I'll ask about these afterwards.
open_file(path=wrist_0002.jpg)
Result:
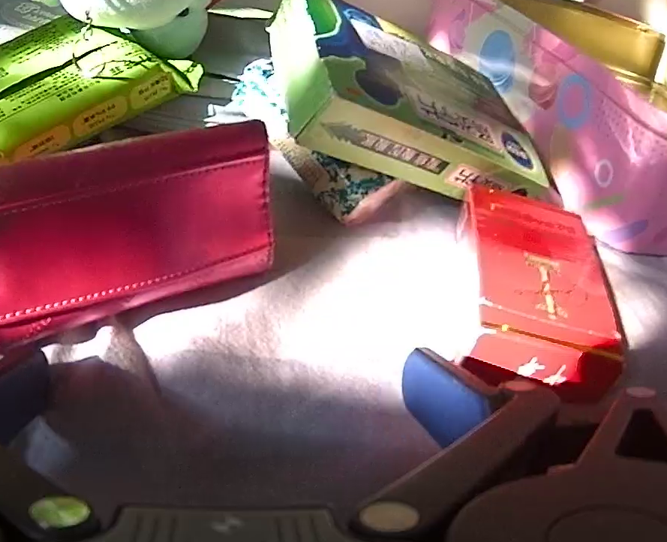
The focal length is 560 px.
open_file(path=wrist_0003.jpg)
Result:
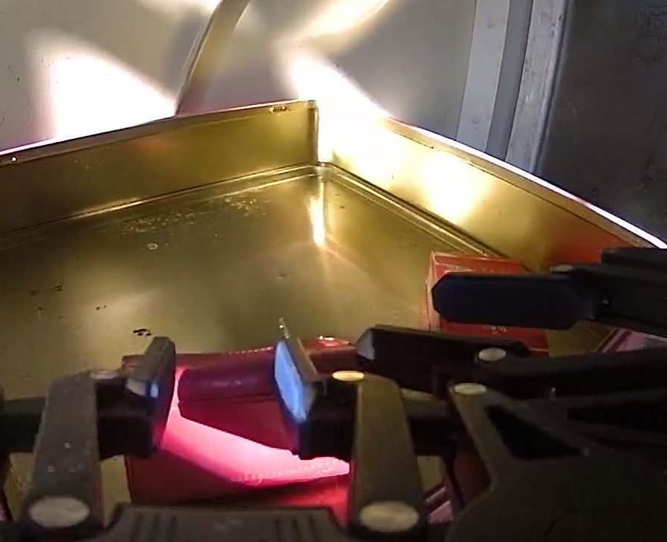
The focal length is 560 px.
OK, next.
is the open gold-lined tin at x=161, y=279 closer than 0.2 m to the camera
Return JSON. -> {"value": false}
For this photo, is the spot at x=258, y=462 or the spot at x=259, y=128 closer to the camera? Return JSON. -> {"value": "spot at x=258, y=462"}
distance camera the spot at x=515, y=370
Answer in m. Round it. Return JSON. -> {"value_m": 0.12}
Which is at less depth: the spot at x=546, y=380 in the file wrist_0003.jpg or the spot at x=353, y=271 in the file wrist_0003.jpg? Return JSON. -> {"value": "spot at x=546, y=380 in the file wrist_0003.jpg"}
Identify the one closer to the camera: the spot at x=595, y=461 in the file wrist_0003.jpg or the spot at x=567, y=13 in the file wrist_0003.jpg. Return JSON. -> {"value": "spot at x=595, y=461 in the file wrist_0003.jpg"}
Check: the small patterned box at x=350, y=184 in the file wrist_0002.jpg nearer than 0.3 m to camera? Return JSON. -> {"value": true}
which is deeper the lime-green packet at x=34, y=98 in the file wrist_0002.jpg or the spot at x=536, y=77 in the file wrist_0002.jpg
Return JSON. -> {"value": "spot at x=536, y=77 in the file wrist_0002.jpg"}
